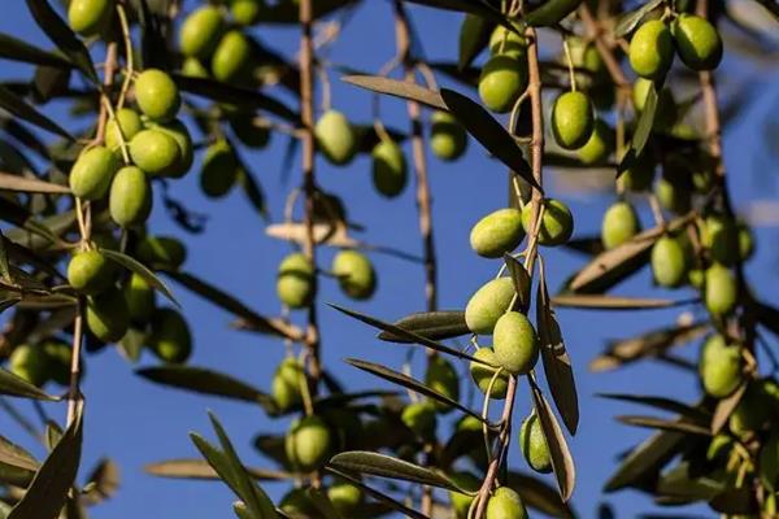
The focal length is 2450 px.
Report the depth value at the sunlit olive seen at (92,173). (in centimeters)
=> Maybe 92.0cm.
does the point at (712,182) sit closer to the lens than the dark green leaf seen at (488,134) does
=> no
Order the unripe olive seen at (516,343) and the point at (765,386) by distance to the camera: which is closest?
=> the unripe olive seen at (516,343)
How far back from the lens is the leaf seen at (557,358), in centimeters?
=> Close to 79.5cm.
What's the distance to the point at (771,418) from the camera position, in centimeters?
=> 101.2cm or so.
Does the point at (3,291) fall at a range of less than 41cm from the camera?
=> no
